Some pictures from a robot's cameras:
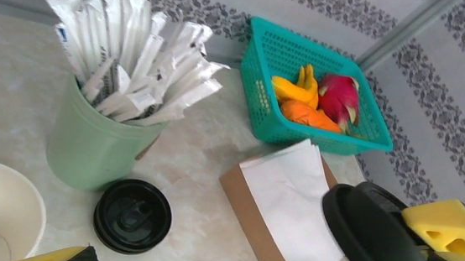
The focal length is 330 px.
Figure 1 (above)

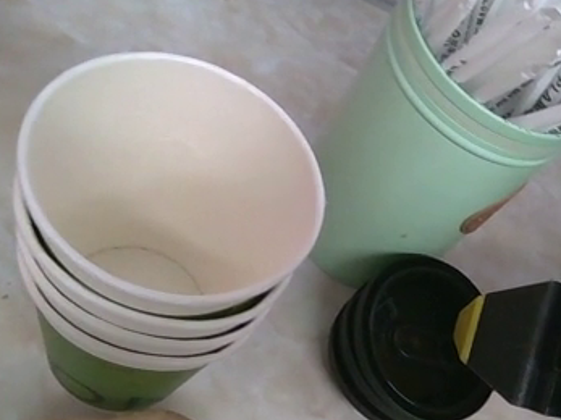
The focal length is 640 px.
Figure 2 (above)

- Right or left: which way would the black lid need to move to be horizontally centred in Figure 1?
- Right.
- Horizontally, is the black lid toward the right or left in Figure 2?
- Right.
